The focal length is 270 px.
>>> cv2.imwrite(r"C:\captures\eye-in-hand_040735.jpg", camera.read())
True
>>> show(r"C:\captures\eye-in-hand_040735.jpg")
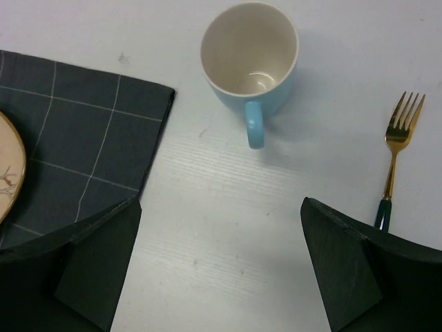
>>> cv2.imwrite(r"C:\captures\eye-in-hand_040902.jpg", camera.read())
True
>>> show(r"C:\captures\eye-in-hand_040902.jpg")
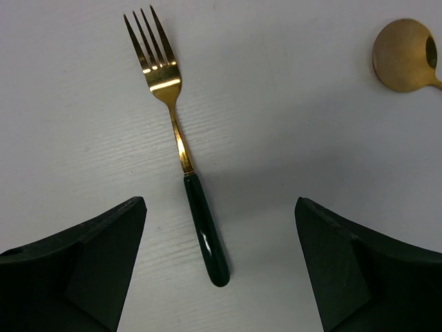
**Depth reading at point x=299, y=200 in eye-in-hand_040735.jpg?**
0.287 m

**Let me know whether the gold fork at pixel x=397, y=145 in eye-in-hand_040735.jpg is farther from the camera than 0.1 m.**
yep

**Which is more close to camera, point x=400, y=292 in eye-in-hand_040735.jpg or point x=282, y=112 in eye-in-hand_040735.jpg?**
point x=400, y=292 in eye-in-hand_040735.jpg

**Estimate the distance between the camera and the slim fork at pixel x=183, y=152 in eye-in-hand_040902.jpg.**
0.186 m

